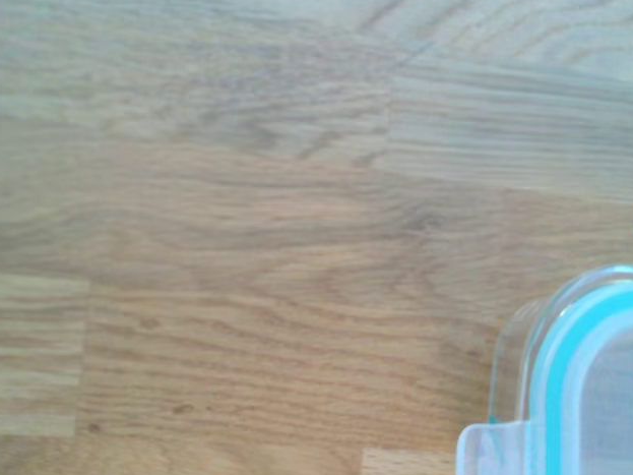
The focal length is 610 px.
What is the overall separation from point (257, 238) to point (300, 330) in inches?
1.45

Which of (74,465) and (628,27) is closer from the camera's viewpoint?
(74,465)

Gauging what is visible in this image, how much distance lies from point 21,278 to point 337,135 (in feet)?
0.39

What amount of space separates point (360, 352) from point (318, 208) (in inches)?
2.20

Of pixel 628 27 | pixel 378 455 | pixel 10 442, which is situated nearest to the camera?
pixel 10 442

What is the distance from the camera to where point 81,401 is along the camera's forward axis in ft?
0.68

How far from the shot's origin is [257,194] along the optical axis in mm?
220

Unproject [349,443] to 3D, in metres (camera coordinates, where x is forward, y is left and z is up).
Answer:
(0.223, -0.012, -0.075)

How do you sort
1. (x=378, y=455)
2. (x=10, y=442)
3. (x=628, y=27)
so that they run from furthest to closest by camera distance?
(x=628, y=27), (x=378, y=455), (x=10, y=442)

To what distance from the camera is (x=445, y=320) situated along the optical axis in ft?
0.77

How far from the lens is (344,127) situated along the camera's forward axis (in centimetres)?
22.8

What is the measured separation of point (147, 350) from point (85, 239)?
0.04 meters

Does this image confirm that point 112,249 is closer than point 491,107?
Yes

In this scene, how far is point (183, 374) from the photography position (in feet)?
0.70

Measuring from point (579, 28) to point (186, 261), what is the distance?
0.18 m

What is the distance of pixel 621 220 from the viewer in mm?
251

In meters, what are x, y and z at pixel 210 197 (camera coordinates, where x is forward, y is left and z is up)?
(0.217, 0.037, 0.014)

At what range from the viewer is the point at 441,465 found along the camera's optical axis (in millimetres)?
229

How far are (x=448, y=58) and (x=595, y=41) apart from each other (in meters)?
0.07

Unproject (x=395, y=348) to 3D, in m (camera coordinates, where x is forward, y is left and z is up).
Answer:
(0.229, -0.030, -0.042)

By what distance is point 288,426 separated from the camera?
219 mm

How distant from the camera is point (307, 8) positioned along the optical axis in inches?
8.94

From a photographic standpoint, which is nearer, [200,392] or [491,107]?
[200,392]
